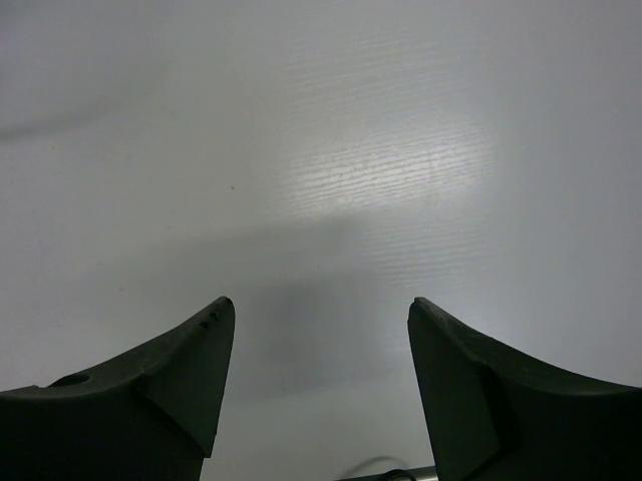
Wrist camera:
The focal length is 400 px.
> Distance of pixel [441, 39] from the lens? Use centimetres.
Roughly 27.4 cm.
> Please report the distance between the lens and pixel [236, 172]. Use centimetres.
Roughly 28.5 cm.
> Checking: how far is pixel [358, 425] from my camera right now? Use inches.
Roughly 11.8 in.
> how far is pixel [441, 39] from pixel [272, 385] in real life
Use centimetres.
Roughly 27.9 cm.
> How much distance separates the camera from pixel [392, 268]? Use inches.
Roughly 11.3 in.
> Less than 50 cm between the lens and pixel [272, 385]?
Yes.
